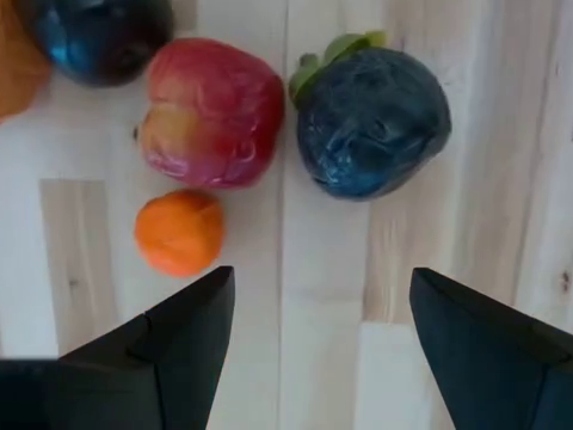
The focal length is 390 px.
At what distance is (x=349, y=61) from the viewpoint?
0.471 feet

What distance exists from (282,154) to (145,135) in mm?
69

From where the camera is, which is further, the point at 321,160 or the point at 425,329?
the point at 321,160

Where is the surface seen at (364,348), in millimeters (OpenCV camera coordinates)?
(44, 74, 215)

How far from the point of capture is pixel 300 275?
0.685 feet

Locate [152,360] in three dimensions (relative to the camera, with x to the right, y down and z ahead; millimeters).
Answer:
(-20, 22, 58)

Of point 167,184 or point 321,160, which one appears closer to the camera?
point 321,160

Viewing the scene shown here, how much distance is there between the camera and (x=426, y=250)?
0.200 metres

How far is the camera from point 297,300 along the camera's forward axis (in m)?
0.212

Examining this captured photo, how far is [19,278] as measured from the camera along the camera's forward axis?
22.5 cm

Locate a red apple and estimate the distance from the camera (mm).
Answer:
(210, 114), 144 mm

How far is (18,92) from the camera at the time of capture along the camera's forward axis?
171 mm

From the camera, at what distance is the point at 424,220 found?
196mm

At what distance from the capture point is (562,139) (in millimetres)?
182

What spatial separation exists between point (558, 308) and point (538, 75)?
0.390 ft

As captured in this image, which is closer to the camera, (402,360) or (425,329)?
(425,329)

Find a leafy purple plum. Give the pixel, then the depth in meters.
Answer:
[374,106], 0.139 meters

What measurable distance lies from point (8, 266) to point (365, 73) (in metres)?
0.224

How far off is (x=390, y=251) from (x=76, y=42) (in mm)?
169
